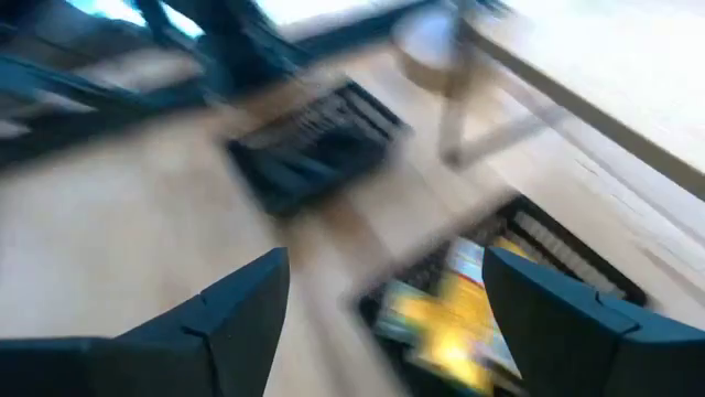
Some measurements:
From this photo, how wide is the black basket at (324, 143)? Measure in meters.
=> 0.146 m.
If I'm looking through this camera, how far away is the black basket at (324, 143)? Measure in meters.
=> 0.361 m.
